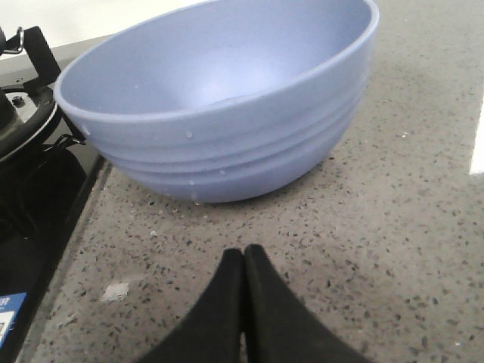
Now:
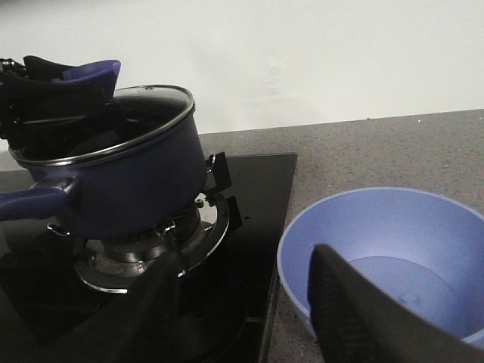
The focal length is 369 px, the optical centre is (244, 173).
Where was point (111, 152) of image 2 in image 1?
out of view
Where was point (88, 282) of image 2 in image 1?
out of view
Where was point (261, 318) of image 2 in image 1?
[79, 194]
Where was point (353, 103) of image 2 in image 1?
out of view
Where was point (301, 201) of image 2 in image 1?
hidden
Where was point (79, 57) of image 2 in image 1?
out of view
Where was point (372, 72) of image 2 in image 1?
out of view
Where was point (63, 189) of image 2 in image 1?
out of view
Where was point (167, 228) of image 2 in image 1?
out of view
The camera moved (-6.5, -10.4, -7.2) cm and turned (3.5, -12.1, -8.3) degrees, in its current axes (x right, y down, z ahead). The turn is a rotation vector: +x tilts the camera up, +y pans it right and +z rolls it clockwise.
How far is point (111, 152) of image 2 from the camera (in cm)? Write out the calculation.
In image 1: out of view, so can't triangulate
Depth by eye ~ 28.9 cm
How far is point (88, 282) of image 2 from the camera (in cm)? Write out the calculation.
In image 1: out of view, so can't triangulate
Depth by eye ~ 37.0 cm
